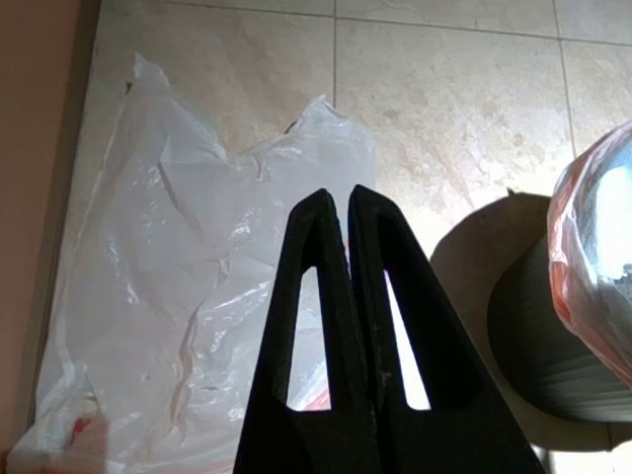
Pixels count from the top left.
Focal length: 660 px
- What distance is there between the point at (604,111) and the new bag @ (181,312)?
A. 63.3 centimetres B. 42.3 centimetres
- A
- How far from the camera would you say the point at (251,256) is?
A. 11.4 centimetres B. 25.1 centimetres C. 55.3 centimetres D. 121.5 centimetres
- C
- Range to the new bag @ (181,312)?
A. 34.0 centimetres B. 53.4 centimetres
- B
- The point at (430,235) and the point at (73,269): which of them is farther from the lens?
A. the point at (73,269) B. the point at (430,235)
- B
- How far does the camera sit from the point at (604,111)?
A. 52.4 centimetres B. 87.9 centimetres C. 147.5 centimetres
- B
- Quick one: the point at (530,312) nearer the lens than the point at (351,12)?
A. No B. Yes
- B
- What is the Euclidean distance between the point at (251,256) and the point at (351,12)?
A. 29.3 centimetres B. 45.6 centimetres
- B
